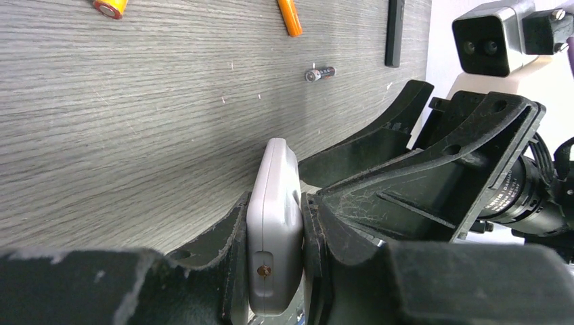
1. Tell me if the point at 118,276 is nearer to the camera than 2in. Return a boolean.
true
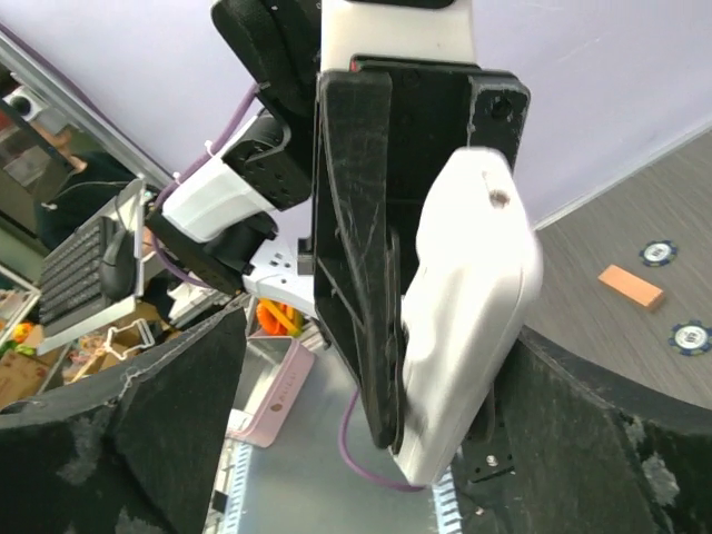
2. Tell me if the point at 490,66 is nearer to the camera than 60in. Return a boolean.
true
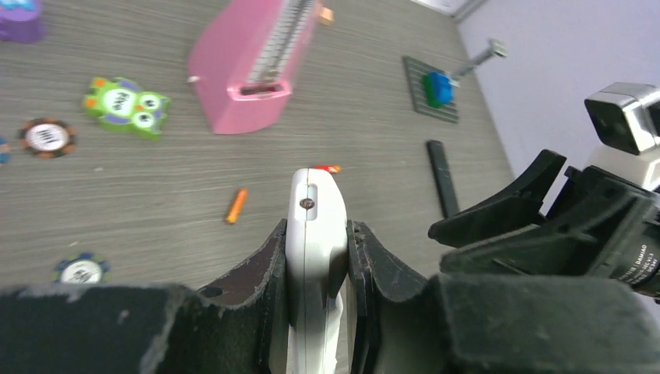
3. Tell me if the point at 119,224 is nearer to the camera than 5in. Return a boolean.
false
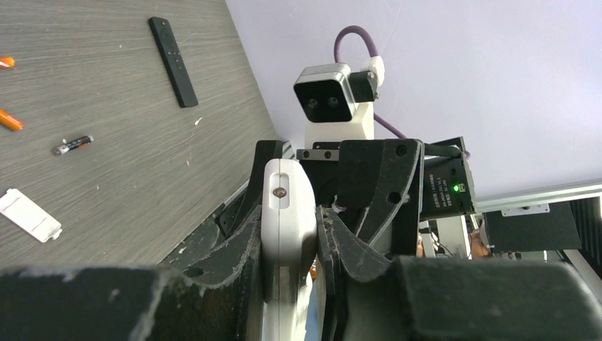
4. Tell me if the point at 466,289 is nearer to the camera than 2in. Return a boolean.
true
